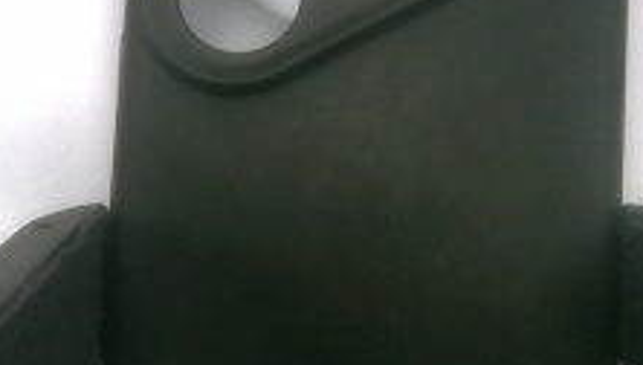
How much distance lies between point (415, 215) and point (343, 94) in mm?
19

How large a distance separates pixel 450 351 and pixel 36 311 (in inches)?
2.07

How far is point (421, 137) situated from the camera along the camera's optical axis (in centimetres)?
8.6

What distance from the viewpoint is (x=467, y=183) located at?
86 millimetres

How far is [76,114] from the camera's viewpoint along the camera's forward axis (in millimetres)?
111

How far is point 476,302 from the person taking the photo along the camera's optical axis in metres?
0.09

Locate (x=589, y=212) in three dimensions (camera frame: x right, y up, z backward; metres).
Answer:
(0.036, -0.004, -0.086)

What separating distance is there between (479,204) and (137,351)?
0.167ft

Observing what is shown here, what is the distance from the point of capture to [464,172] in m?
0.09

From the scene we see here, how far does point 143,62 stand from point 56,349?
40 mm

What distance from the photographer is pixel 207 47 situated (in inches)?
3.40

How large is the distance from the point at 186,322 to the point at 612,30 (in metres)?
0.07

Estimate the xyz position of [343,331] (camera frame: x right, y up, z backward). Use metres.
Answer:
(0.003, -0.020, -0.085)

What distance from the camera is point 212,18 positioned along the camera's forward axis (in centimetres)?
9.0

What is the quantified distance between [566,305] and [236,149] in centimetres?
5.0

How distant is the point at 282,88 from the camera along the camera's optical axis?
0.09m

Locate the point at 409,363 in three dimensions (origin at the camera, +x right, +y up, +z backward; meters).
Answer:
(0.012, -0.024, -0.085)

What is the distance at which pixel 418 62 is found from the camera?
8.6 centimetres
